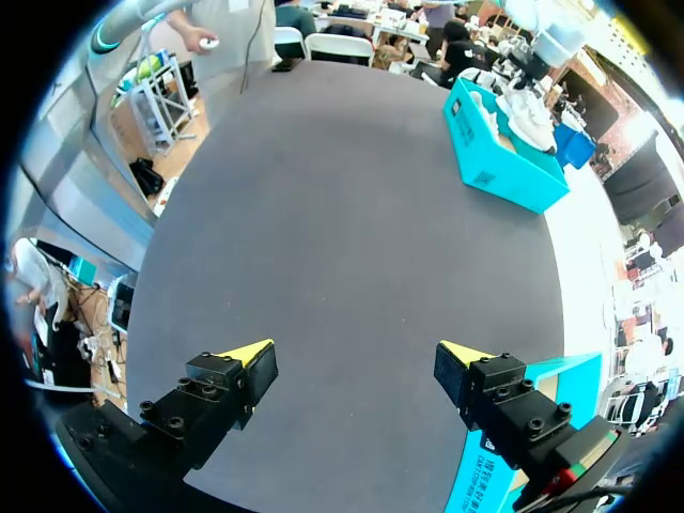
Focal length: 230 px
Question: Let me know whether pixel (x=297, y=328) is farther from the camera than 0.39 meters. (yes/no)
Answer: no

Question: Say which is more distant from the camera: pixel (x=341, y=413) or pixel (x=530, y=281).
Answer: Ranking pixel (x=341, y=413) and pixel (x=530, y=281) by depth, the farther comes out as pixel (x=530, y=281).

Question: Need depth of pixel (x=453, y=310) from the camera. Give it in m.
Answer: Pixel (x=453, y=310) has a depth from the camera of 0.355 meters.

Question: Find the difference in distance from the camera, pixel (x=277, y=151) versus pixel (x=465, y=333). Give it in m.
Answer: The distance from the camera to pixel (x=277, y=151) exceeds that to pixel (x=465, y=333) by 0.072 meters.

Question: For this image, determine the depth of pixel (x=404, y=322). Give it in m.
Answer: The scene depth at pixel (x=404, y=322) is 0.336 meters.

